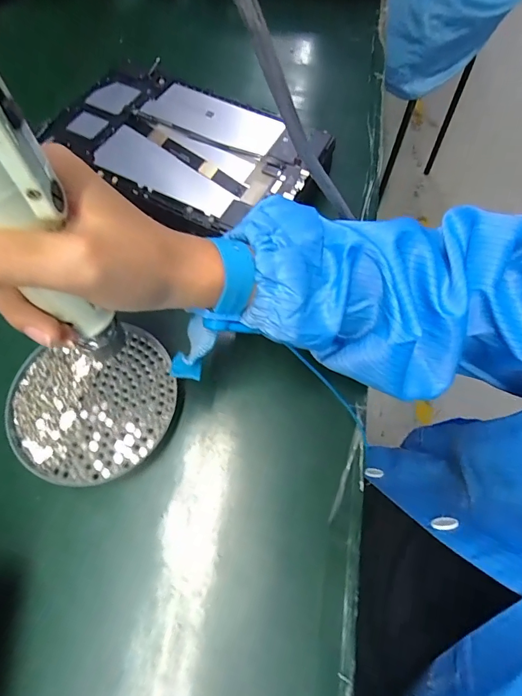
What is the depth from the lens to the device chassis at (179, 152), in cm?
38.6
